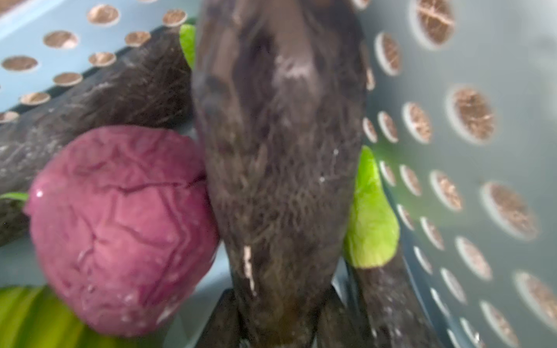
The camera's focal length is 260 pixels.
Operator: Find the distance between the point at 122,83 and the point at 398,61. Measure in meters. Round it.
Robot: approximately 0.09 meters
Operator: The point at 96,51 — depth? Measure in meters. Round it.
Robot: approximately 0.08 meters
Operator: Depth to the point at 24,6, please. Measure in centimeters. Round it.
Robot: approximately 6 centimeters
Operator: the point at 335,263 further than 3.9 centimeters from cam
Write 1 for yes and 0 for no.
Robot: 1
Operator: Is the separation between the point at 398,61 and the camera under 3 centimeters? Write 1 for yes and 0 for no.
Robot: 0
